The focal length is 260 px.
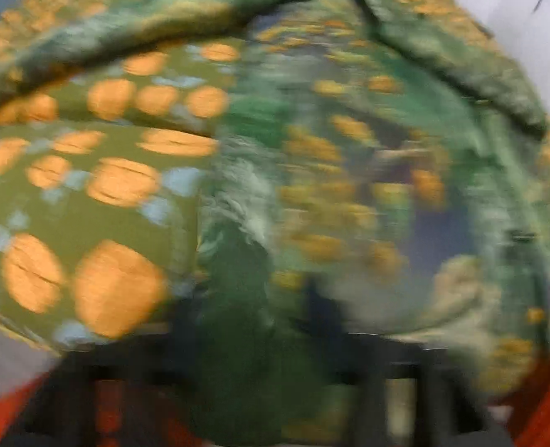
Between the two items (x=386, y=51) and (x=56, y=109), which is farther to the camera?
(x=386, y=51)

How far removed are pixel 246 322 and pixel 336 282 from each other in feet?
0.131

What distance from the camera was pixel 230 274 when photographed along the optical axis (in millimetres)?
102

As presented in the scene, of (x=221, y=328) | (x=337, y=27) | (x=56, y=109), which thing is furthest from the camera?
(x=337, y=27)

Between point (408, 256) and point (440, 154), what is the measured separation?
9.6 centimetres

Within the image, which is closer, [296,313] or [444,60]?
[296,313]

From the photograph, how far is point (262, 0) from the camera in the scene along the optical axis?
0.177 metres

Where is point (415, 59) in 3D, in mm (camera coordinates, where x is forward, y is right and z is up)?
(217, 166, 183)

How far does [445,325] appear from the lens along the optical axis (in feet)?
0.329

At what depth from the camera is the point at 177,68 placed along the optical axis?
17.6 centimetres

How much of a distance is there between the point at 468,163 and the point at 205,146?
0.203 meters

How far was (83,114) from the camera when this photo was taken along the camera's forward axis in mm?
151

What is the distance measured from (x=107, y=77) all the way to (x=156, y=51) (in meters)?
0.052

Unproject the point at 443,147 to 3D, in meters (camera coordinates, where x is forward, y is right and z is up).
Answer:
(0.160, 0.130, 0.056)

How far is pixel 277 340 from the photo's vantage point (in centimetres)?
9.4

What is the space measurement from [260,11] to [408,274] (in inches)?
9.96

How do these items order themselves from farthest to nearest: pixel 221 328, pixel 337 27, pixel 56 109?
pixel 337 27 → pixel 56 109 → pixel 221 328

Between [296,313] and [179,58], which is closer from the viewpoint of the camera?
[296,313]

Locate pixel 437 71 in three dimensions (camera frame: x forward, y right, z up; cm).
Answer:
(21.3, 19.1, 17.0)

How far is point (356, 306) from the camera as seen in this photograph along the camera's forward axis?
0.101 metres

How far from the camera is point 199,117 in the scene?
158 millimetres

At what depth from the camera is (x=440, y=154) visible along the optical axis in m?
0.155
